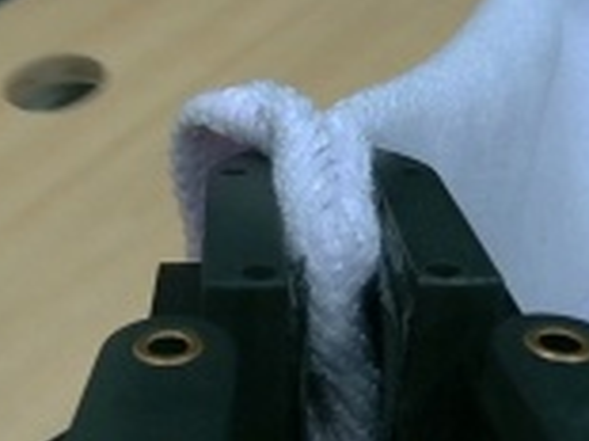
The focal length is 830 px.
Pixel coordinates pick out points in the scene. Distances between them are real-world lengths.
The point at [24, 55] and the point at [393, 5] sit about 20 cm from each other.
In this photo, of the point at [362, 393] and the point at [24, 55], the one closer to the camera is the point at [362, 393].
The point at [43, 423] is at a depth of 26 cm.
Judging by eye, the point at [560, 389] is 7 cm from the camera.
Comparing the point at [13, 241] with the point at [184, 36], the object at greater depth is the point at [184, 36].
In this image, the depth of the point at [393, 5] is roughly 44 cm.
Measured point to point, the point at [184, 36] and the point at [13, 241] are 16 cm apart.
